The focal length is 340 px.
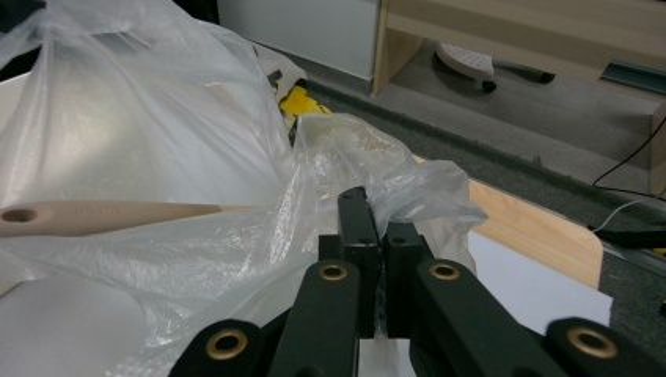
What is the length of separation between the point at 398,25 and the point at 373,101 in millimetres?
348

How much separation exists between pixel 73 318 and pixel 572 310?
0.467 metres

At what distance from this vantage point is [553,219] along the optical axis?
1.367ft

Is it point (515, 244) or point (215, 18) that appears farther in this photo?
point (215, 18)

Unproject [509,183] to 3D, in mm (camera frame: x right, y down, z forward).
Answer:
(661, -19, 1267)

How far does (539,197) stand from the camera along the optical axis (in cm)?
122.1

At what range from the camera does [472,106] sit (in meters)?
1.581

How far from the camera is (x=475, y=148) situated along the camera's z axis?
1.393 m

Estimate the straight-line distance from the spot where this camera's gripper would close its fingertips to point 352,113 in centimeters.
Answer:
147.7

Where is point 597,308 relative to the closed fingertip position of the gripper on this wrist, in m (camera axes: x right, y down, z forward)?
(0.244, 0.109, 0.211)

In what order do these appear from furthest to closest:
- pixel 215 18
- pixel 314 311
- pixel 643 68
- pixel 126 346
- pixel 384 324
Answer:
1. pixel 215 18
2. pixel 643 68
3. pixel 126 346
4. pixel 384 324
5. pixel 314 311

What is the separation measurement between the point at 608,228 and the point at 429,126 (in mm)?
732

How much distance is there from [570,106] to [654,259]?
2.789 ft

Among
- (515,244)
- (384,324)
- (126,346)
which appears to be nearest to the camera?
(384,324)

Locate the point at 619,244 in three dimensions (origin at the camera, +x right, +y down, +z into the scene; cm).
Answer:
(89.7, 17.5, 105.7)

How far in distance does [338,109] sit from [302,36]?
15.59 inches

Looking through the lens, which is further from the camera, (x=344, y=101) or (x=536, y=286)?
(x=344, y=101)

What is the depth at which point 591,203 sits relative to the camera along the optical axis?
1204 mm

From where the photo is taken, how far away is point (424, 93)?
1650 mm

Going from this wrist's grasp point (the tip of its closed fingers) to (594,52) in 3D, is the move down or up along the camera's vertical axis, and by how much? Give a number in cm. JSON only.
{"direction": "up", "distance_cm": 43.7}

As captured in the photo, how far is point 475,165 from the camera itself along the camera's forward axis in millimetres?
1325

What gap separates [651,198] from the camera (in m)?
1.209

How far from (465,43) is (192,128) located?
4.334ft

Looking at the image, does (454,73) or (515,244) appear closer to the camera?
(515,244)

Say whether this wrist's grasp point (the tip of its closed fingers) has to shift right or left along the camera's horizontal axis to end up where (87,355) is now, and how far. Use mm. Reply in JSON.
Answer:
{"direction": "left", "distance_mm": 219}

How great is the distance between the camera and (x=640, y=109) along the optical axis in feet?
5.172

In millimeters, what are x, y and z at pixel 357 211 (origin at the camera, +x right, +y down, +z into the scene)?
(7, 6, 95)
